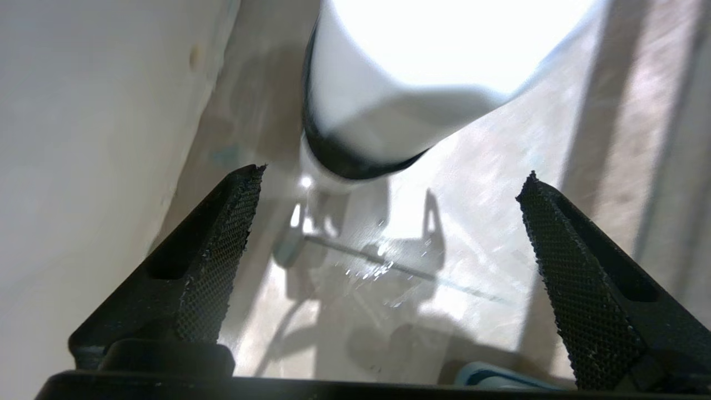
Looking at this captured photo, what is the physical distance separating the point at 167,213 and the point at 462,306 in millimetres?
243

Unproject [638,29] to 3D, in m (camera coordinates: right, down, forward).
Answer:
(0.247, -0.149, 0.310)

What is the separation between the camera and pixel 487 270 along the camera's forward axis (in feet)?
0.984

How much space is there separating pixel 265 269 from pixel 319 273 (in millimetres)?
41

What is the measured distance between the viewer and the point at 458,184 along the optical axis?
302 mm

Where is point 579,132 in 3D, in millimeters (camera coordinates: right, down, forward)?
(199, -59, 317)

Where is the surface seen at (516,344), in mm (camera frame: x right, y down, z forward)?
(136, 123, 299)

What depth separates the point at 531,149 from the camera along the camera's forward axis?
12.31 inches

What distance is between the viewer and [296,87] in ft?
0.934

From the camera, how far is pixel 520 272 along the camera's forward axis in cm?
30.4

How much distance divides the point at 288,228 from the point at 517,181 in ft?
0.655

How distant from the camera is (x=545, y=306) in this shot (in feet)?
0.992

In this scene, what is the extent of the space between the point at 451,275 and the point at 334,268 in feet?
0.322

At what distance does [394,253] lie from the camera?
0.289 meters

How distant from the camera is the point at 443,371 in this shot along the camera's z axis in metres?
0.291

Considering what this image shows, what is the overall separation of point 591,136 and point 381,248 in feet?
0.688

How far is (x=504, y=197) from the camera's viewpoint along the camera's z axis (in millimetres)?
307

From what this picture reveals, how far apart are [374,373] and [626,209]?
0.825 feet
